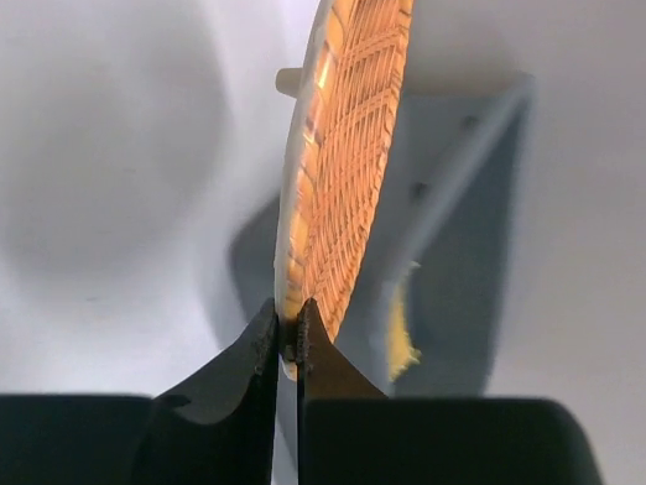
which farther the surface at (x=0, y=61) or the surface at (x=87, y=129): The surface at (x=87, y=129)
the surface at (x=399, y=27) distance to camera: 8.1 inches
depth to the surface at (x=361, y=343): 11.8 inches
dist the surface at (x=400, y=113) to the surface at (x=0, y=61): 13.6 inches
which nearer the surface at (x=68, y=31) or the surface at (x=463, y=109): The surface at (x=68, y=31)
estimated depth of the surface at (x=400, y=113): 18.7 inches
